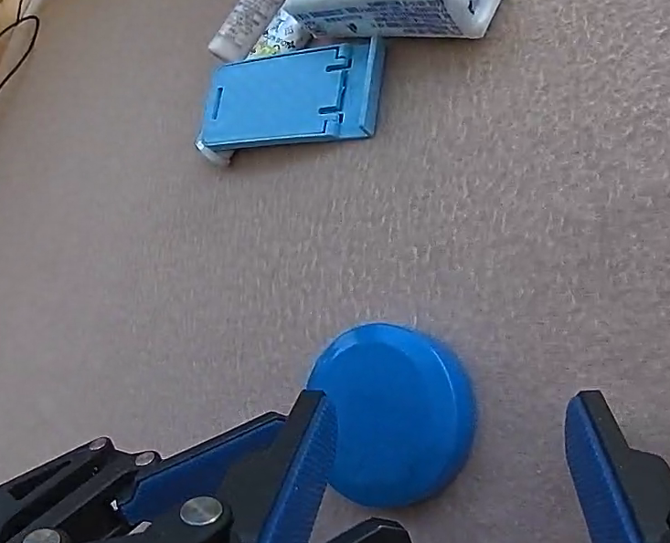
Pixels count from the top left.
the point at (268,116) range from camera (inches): 7.9
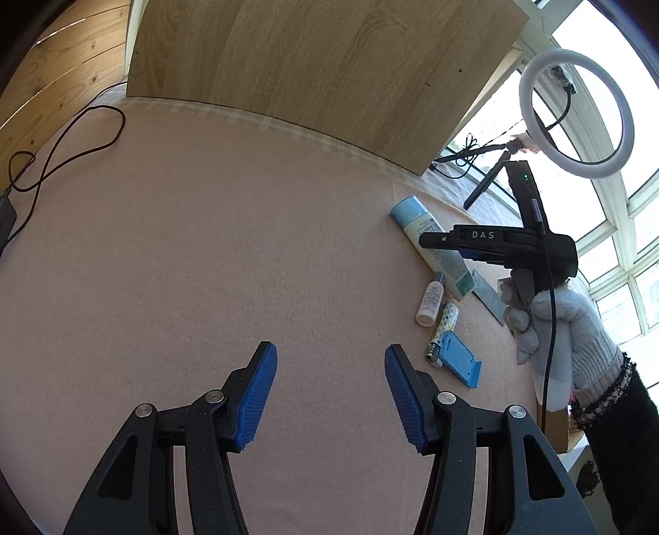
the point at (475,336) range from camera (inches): 11.1
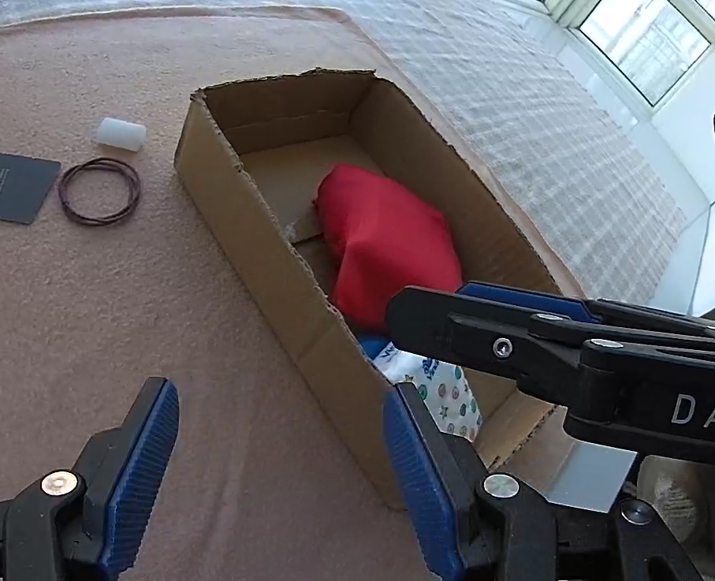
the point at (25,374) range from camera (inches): 7.4
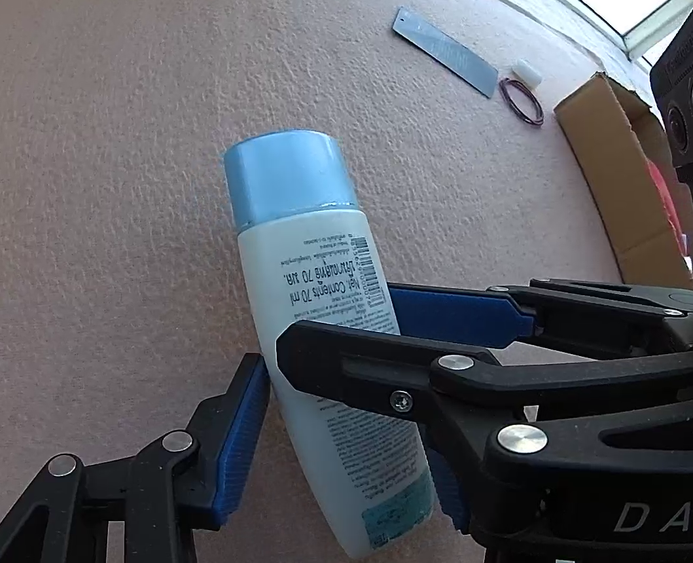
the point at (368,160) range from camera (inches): 7.6
